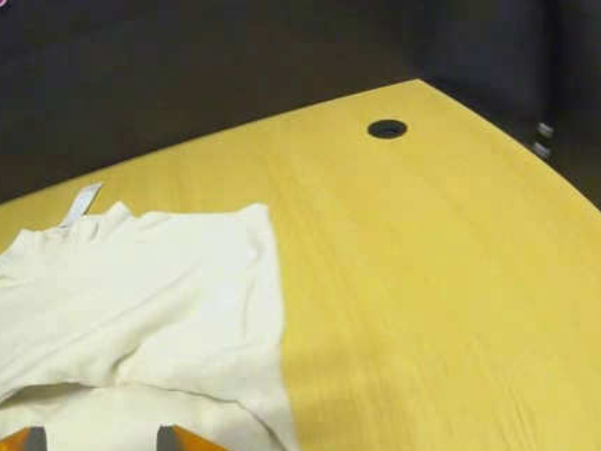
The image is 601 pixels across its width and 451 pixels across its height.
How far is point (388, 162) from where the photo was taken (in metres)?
0.552

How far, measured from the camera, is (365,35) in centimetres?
62.4

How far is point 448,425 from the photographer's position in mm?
270

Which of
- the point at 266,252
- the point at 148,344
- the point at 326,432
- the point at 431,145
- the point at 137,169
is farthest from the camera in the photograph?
the point at 137,169

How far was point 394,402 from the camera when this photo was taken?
0.956 feet

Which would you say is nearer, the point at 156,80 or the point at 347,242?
the point at 347,242

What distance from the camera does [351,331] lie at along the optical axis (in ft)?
1.150

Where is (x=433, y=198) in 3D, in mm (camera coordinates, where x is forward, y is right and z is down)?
(478, 149, -33)

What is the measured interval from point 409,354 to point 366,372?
37mm

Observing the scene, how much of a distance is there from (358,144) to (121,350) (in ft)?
1.401

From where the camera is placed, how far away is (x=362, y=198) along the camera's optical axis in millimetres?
501

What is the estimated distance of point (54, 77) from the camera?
51.0 cm

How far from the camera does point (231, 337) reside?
0.344 metres

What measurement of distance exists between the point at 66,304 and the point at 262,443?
27.5 centimetres

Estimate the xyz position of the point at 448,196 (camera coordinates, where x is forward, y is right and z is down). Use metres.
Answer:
(0.476, 0.168, -0.035)

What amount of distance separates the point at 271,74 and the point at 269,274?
0.380 metres

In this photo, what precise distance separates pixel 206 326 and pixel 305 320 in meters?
0.083

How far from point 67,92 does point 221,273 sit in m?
0.380

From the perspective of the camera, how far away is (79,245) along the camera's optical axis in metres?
0.493

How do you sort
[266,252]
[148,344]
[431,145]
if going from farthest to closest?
1. [431,145]
2. [266,252]
3. [148,344]

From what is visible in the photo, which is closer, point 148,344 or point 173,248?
point 148,344

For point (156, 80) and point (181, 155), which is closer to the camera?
point (156, 80)

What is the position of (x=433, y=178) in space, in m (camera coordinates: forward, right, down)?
(0.508, 0.160, -0.059)
